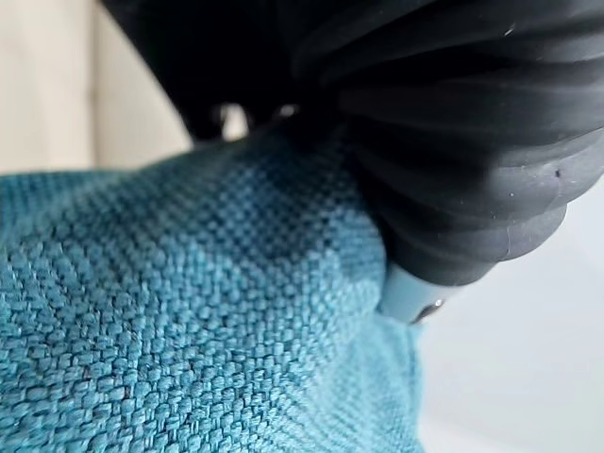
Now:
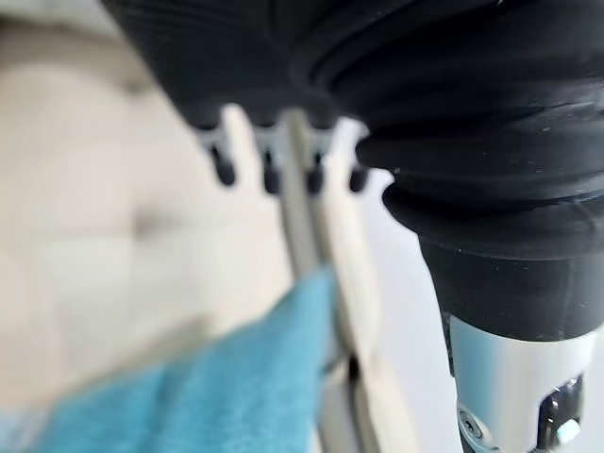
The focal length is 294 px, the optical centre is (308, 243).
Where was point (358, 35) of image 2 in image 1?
on the gripper
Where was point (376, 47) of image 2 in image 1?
on the gripper
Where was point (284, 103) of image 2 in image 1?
on the gripper
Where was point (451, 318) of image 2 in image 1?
on the gripper
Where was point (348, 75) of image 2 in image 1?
on the gripper
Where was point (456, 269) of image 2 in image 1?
on the gripper
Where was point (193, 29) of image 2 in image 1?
on the gripper
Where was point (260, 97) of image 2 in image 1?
on the gripper
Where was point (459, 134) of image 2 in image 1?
on the gripper
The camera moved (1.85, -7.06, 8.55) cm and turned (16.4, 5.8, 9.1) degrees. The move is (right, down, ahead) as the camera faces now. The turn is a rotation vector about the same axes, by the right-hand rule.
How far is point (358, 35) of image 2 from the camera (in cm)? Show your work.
Same point in image 1: it moves with the camera, so can't triangulate
Depth by eye ≈ 5.7 cm
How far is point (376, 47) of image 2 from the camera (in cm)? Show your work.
Same point in image 1: it moves with the camera, so can't triangulate
Depth by eye ≈ 5.9 cm
